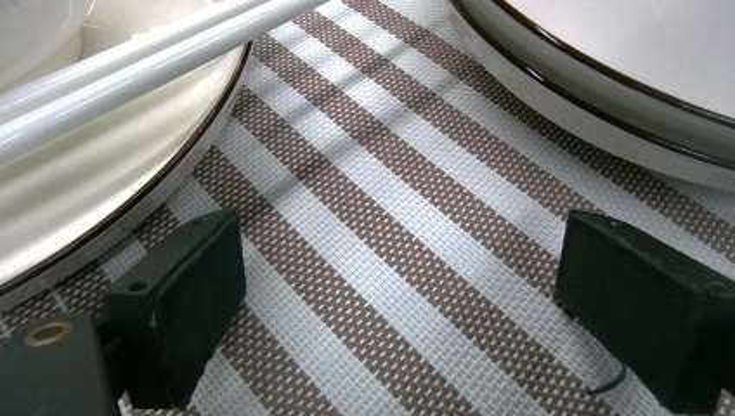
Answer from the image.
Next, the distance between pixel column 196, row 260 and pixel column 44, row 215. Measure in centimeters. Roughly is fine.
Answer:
About 7 centimeters
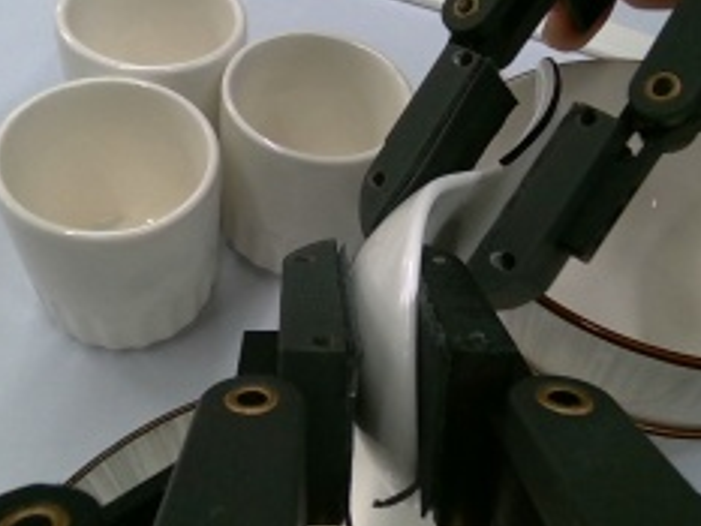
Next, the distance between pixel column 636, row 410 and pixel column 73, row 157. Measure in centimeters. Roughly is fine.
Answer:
About 17 centimeters
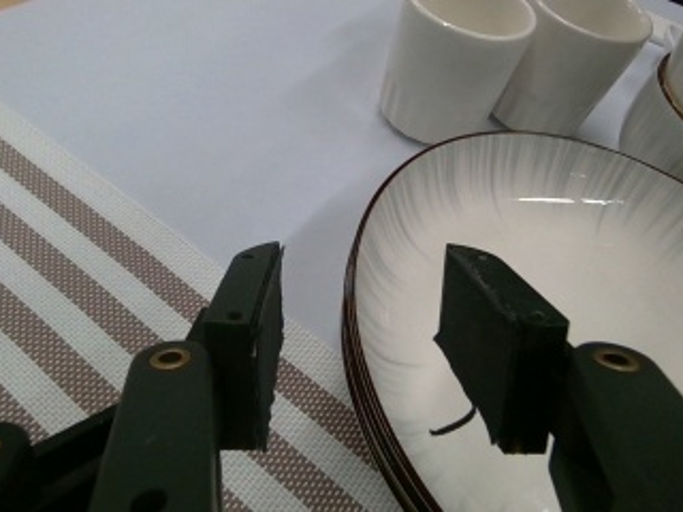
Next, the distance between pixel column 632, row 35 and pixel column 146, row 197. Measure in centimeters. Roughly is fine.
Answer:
About 26 centimeters
